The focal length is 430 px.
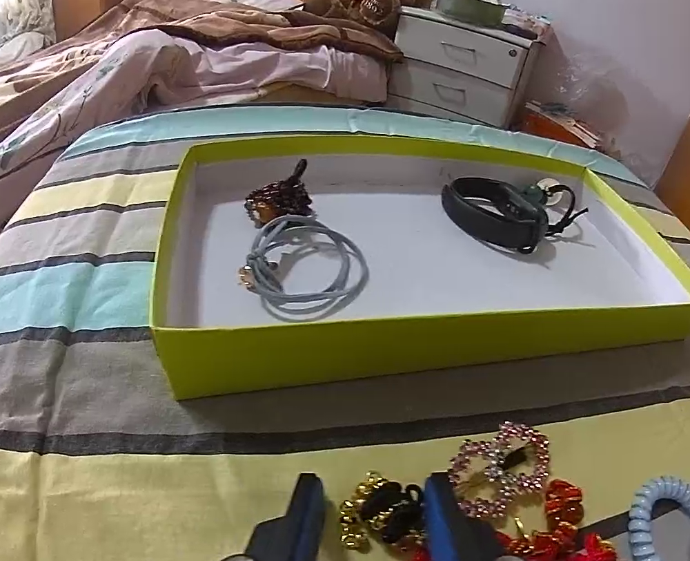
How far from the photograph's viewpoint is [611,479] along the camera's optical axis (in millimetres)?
128

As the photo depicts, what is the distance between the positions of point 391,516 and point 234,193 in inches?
7.75

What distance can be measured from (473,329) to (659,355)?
0.447 feet

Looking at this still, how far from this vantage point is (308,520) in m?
0.086

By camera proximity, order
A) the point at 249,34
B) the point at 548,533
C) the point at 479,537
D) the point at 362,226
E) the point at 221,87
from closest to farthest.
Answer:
the point at 479,537, the point at 548,533, the point at 362,226, the point at 221,87, the point at 249,34

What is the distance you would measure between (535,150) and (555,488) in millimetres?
348

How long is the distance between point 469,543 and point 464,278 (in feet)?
0.473

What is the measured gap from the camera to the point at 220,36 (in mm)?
839

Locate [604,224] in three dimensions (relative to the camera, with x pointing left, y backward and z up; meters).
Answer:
(-0.188, -0.271, 0.051)

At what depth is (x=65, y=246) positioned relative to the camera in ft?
0.640

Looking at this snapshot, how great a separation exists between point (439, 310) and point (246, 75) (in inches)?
33.20

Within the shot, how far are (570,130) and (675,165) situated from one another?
429 millimetres

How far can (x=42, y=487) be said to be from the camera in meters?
0.102

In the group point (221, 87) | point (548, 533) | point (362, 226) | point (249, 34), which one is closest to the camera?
point (548, 533)

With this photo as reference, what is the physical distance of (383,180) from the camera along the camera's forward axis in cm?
26.4

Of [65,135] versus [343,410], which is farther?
[65,135]

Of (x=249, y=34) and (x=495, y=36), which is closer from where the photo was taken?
(x=249, y=34)

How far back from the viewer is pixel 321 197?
9.63 inches

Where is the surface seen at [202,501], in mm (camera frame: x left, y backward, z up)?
(45, -110, -64)

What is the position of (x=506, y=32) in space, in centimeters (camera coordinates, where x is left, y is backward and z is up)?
(-44.1, -103.4, 75.8)

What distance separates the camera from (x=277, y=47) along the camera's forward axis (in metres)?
0.942

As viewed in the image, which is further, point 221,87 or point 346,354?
point 221,87

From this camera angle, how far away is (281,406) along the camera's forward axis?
5.49 inches
